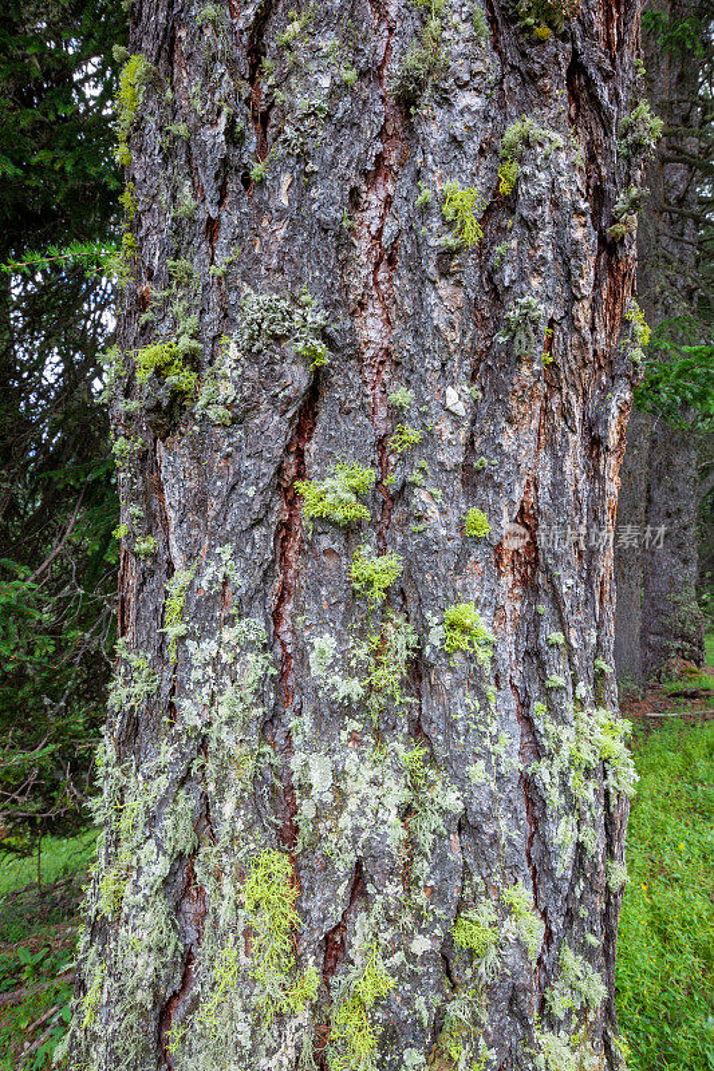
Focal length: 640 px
> Need depth of the moss clump seen at 276,935 from the camera.
739 millimeters.
> I'd like the distance from the camera to the surface at 521,360.
773 millimeters.
> distance from camera to the surface at 486,303?
775 millimeters.
> Check whether the distance from the camera to the surface at 292,830 is below 1900 millimeters. Answer yes or no.
Yes.
> depth of the surface at 239,850
749 millimeters.
> Let me check the distance from the moss clump seen at 276,935 to the surface at 486,303.
784 millimeters.
> Say how far the surface at 292,830 is from the surface at 239,850.
66 millimeters.
